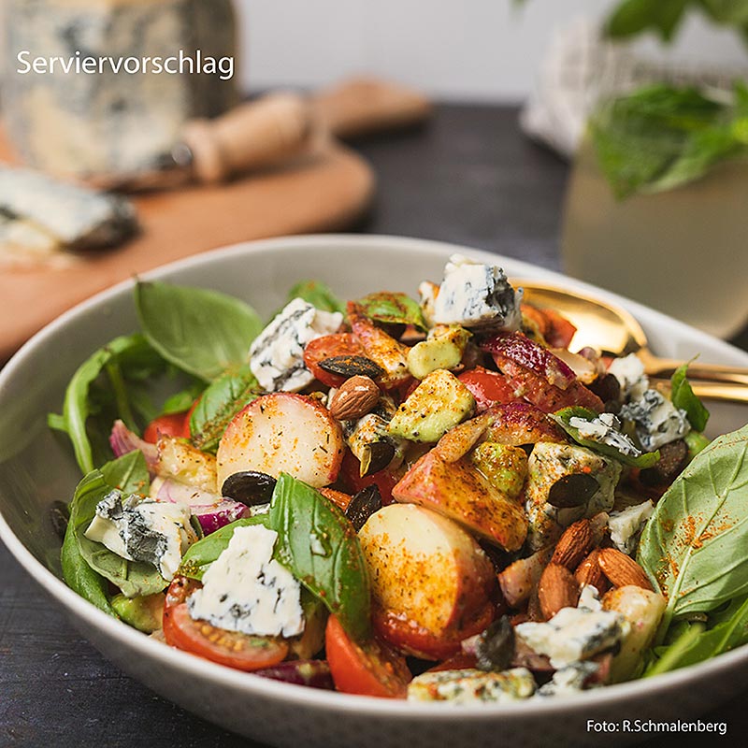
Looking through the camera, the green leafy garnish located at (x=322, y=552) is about 41.9 centimeters away.
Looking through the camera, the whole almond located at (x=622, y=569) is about 43.8 centimeters away.
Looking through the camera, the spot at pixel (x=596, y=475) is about 45.2 centimeters away.
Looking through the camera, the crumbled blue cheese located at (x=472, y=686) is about 39.1 centimeters away.
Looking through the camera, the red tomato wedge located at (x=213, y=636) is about 41.3 centimeters away.
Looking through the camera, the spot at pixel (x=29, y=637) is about 48.7 centimeters away.
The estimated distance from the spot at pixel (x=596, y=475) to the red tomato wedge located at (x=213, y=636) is 12.5 centimeters.
